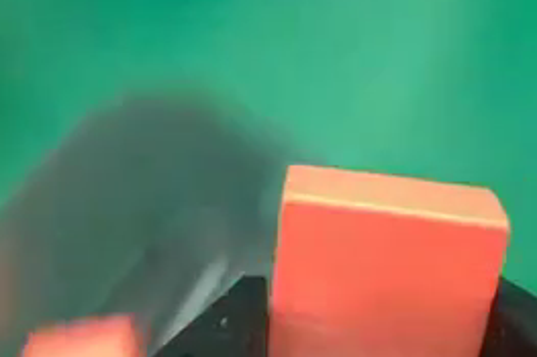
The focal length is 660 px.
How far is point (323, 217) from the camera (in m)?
0.09
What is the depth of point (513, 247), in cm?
25.6
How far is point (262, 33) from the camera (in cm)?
28.0
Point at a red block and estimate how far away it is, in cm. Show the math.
Pixel: (384, 280)
Edge pixels: (273, 269), (492, 298)
Span in the image = √((492 - 273)² + (298 - 269)²) = 221 px
True span ≈ 3.0 cm
Distance from the camera = focal length × true span / span in the image = 660 × 3.0 / 221 = 9.0 cm
